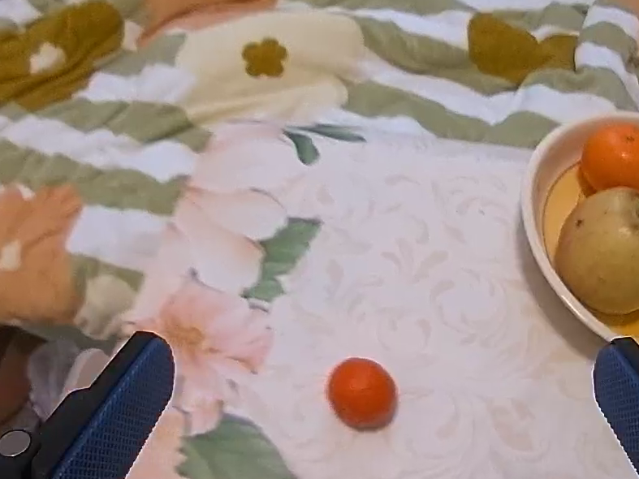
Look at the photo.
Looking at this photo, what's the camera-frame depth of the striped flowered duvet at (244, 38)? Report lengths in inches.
I'd estimate 27.5 inches.
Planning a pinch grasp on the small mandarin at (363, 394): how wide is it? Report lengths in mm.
Just about 36 millimeters.
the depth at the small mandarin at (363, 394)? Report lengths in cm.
23.0 centimeters.
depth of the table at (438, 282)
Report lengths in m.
About 0.302 meters.
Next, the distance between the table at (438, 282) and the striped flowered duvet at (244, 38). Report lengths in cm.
I get 54.5 centimeters.
